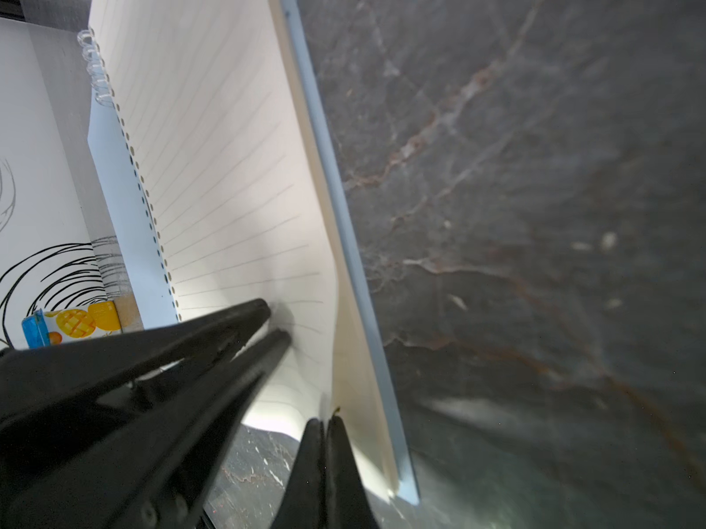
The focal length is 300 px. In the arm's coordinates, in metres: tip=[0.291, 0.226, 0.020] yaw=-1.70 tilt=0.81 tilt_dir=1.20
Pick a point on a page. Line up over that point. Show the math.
Page: at (193, 61)
Where the gripper would land: (345, 416)
Gap right in the picture: about -0.070 m
Gap up in the picture: about 0.112 m
Picture right, in the arm's axes = (cos(yaw), sin(yaw)) = (cos(-1.70), sin(-1.70)) = (-0.129, -0.992)
Picture up, in the arm's axes = (-sin(yaw), cos(yaw)) = (0.992, -0.129)
Move = gap right * picture right + gap up * picture up = -0.070 * (-0.129, -0.992) + 0.112 * (0.992, -0.129) = (0.120, 0.055) m
Goal = tip + move = (0.291, 0.226) + (0.120, 0.055) = (0.411, 0.281) m
Length of the move = sqrt(0.120^2 + 0.055^2) = 0.132 m
Lined up before moving (within 0.02 m)? 0.132 >= 0.02, so no
